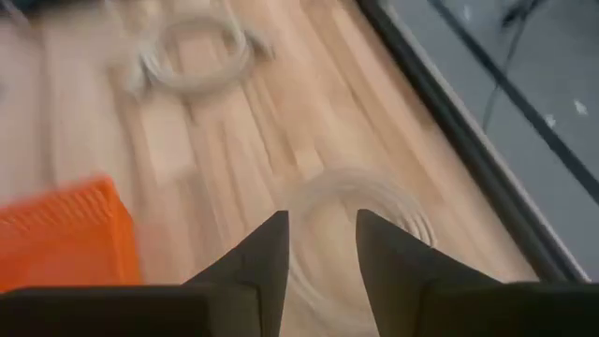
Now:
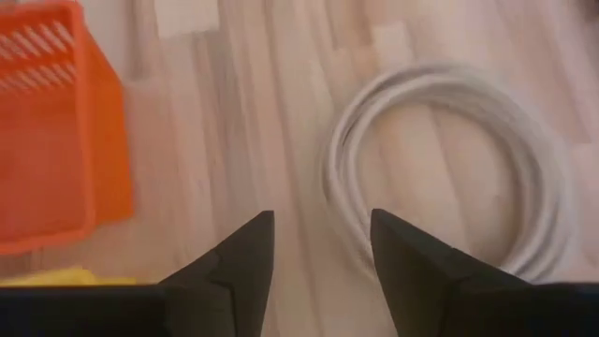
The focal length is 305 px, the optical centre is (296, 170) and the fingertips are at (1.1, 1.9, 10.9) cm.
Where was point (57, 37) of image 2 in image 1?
[95, 200]
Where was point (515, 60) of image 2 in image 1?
[388, 159]
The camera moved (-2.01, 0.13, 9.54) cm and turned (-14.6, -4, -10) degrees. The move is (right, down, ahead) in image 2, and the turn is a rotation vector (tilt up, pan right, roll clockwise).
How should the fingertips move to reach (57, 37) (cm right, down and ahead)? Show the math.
Same point in image 1: (95, 200)
Lens distortion: small
With the camera's turn undone = (95, 200) rotated by (14.6, 4, 10) degrees = (125, 89)
Disparity in x = 125 - 57 = 68 px
Pixels from centre = 125 - 296 = -171 px
Depth = (focal length * move right - pixels from centre * move ahead) / disparity = (305 * (-2.01) - (-171) * 9.54) / 68 = (-613.05 - (-1631.34)) / 68 = 1018.29 / 68 = 15.0 cm
Right of the camera ≈ -11.9 cm
Down from the camera ≈ -6.6 cm
Offset = (right, down, depth) - fingertips = (-11.9, -6.6, 15.0) - (1.1, 1.9, 10.9) = (-13.0, -8.5, 4.1) cm
Between the fingers? no
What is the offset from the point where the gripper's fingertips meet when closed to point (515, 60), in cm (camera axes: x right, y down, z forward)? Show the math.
Same point in image 1: (388, 159)
Lens distortion: small
With the camera's turn undone = (388, 159) rotated by (14.6, 4, 10) degrees = (423, 97)
Disparity in x = 423 - 515 = -92 px
Pixels from centre = 423 - 296 = 127 px
Depth = (focal length * move right - pixels from centre * move ahead) / disparity = (305 * (-2.01) - 127 * 9.54) / (-92) = (-613.05 - 1211.58) / (-92) = -1824.63 / (-92) = 19.8 cm
Right of the camera ≈ 14.4 cm
Down from the camera ≈ -7.3 cm
Offset = (right, down, depth) - fingertips = (14.4, -7.3, 19.8) - (1.1, 1.9, 10.9) = (13.3, -9.2, 8.9) cm
Between the fingers? no
